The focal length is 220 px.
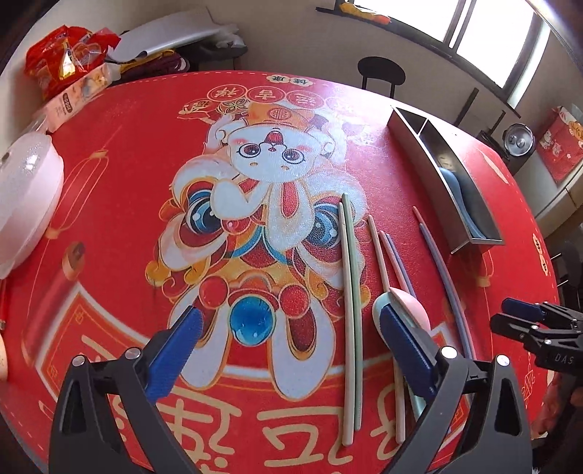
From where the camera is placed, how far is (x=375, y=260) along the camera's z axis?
20.3 cm

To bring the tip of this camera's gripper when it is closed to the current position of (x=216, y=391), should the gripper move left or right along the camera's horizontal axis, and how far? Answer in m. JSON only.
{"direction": "left", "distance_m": 0.053}

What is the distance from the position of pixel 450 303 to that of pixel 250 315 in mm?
203

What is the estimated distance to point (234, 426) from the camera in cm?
11.9

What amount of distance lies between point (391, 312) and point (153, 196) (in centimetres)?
23.8

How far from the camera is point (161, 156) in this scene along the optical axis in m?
0.23

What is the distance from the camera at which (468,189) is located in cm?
25.6

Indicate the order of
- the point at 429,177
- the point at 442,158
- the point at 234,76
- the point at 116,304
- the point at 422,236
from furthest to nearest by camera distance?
the point at 234,76 → the point at 442,158 → the point at 429,177 → the point at 422,236 → the point at 116,304

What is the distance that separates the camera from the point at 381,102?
0.41 m

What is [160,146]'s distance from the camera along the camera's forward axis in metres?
0.24

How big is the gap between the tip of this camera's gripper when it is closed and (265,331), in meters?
0.05

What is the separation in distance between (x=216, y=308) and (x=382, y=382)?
5.83 inches

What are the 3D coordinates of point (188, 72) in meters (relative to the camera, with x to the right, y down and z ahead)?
(-0.426, -0.715, 0.666)

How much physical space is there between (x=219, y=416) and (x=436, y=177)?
343 millimetres

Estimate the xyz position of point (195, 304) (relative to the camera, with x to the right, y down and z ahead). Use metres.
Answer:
(-0.074, 0.049, 0.161)

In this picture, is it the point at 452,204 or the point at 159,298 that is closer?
the point at 159,298

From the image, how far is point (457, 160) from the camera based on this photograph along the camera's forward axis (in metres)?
0.27

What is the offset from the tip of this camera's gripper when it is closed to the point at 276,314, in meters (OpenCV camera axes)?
(-0.010, 0.020, 0.037)

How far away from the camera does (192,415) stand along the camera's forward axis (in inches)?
4.63

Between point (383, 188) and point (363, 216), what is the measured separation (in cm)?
6.1

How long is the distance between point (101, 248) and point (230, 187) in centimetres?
15.3

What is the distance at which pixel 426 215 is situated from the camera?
24.4cm

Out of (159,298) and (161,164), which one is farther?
(161,164)

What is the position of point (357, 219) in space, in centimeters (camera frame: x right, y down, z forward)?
(7.0, -2.4, 22.3)

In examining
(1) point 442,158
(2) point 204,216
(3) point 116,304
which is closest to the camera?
(3) point 116,304

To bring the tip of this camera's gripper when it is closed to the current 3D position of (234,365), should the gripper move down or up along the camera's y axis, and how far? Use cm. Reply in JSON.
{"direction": "down", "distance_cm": 5.5}

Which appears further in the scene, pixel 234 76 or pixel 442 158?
pixel 234 76
